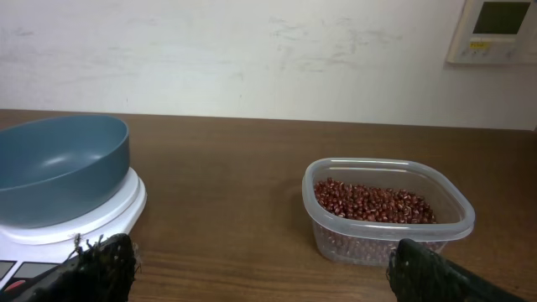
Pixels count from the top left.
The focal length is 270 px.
Looking at the fingertips, which is closer: the scale at pixel <36, 248> or the bowl at pixel <64, 153>?

The scale

